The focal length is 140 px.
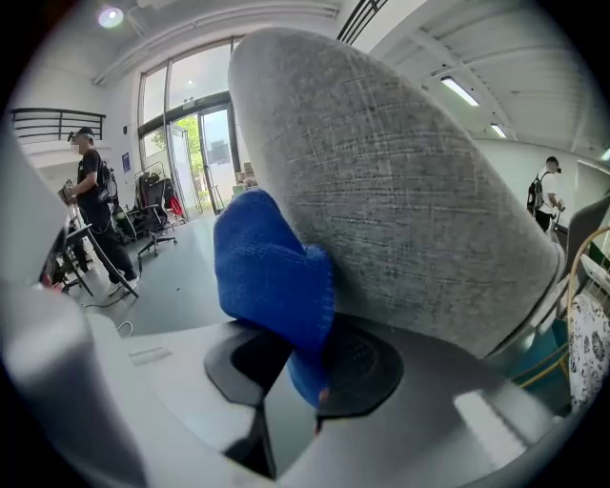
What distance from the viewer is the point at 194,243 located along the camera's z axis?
1710 millimetres

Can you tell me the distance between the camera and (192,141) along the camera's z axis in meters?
2.35

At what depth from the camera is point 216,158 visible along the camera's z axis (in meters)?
2.53

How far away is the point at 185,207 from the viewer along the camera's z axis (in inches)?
109.88

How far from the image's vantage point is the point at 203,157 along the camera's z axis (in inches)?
96.85

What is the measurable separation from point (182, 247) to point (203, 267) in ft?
2.85

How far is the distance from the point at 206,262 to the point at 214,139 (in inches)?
110.01

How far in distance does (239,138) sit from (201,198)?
1.75 m

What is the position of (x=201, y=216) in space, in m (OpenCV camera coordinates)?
(-2.751, -0.664, 3.190)

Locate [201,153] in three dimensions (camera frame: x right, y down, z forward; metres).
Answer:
(-2.337, -1.939, 2.432)

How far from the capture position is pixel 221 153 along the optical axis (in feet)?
8.22

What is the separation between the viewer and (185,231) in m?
2.27

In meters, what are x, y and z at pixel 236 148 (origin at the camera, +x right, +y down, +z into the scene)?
(-1.472, -1.938, 2.475)

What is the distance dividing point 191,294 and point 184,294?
5.7 cm

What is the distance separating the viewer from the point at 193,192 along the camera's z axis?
2.97m

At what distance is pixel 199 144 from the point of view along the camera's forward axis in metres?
2.40

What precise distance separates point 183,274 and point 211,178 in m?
2.57
